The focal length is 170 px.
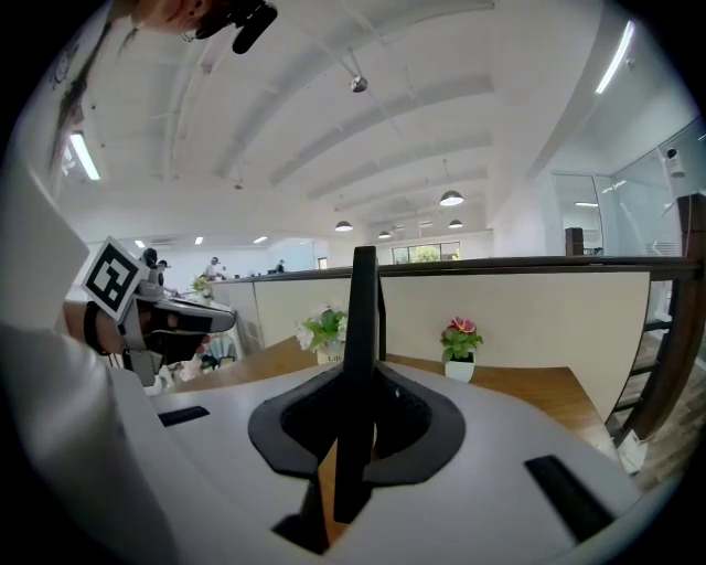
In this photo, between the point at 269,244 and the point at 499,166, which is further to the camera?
the point at 269,244

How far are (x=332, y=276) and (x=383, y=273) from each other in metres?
0.205

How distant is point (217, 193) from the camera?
9.936 feet

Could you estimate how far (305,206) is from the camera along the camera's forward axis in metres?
4.867

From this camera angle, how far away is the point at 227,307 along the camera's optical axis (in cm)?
106.5

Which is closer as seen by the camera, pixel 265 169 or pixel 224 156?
pixel 224 156

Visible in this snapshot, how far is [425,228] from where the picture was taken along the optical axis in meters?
5.319

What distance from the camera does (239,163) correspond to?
2.731m

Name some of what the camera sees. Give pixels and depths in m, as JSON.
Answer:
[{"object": "flowers", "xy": [323, 328], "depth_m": 0.445}, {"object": "potted plant", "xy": [462, 344], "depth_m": 0.321}]

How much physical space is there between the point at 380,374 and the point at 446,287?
0.380 metres

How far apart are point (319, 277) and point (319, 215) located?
16.762 ft

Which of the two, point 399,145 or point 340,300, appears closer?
point 340,300

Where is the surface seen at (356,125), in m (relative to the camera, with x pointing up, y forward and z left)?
(2.894, 2.456, 0.082)

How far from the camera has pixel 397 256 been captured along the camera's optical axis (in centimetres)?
581.4

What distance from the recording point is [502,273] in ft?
1.073

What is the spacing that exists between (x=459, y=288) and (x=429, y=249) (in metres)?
5.269

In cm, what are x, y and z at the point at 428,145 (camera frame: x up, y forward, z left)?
(287.3, 283.9, -143.5)

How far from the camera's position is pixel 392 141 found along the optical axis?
2854 millimetres
